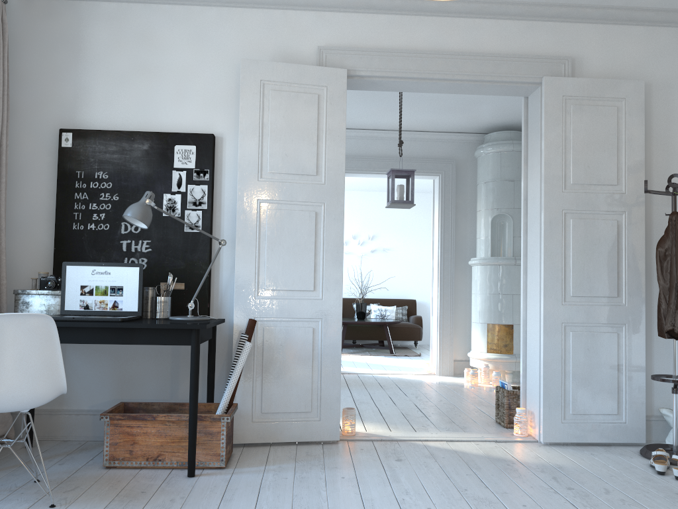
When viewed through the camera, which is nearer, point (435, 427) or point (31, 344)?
point (31, 344)

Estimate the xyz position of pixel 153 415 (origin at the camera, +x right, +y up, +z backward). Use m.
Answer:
(-0.96, -0.78, -3.03)

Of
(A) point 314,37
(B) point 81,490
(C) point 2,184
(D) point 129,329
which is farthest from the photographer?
(A) point 314,37

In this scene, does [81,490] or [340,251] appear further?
[340,251]

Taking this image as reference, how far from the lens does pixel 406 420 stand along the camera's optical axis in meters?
4.32

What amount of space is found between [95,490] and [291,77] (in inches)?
99.9

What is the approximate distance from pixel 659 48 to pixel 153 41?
3324 mm

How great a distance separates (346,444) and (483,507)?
1178 mm

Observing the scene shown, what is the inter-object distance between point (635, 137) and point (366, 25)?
1888 mm

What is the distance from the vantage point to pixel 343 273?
10765 mm

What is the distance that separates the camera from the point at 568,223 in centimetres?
375

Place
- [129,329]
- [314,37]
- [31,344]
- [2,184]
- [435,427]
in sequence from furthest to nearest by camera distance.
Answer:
[435,427] → [314,37] → [2,184] → [129,329] → [31,344]

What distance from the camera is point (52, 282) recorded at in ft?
10.7

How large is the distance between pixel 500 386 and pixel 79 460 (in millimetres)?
2849

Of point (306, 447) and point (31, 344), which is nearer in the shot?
point (31, 344)

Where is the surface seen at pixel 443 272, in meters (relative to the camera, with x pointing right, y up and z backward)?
(1.21, -0.08, -6.79)

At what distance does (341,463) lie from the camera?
321 cm

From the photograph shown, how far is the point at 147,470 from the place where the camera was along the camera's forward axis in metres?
3.02

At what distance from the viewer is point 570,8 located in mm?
3802

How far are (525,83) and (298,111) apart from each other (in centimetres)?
151

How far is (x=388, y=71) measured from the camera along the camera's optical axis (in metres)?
3.77

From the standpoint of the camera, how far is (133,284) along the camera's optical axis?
329cm

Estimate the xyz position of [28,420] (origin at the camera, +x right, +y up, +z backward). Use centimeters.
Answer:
(-180, -90, -339)
